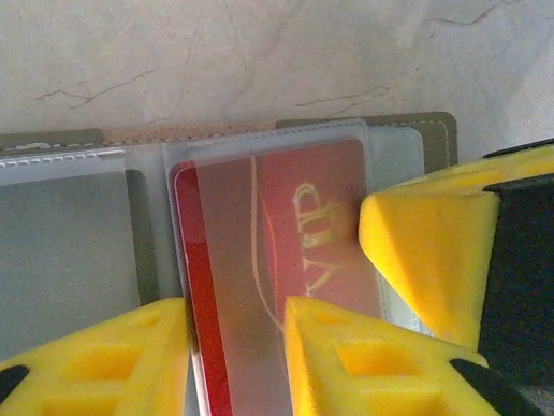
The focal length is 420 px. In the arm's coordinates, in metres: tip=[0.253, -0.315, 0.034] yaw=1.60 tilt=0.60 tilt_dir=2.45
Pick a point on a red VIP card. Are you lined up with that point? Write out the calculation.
Red VIP card: at (268, 221)
Spot straight below the gripper: (230, 313)
Error right in the image ≈ 0.011 m
Error up in the image ≈ 0.020 m
Image right, in the arm's axes = (cos(yaw), sin(yaw)) = (cos(1.60), sin(1.60)) = (-0.029, 1.000)
Image up, in the arm's axes = (-sin(yaw), cos(yaw)) = (-1.000, -0.029)
Move = error right × image right + error up × image up = 0.011 × (-0.029, 1.000) + 0.020 × (-1.000, -0.029) = (-0.020, 0.010) m
New position = tip + move = (0.253, -0.315) + (-0.020, 0.010) = (0.233, -0.305) m
Length of the move = √((-0.020)² + 0.010²) = 0.022 m
Lined up (within 0.02 m)? 0.022 ≥ 0.02, so no
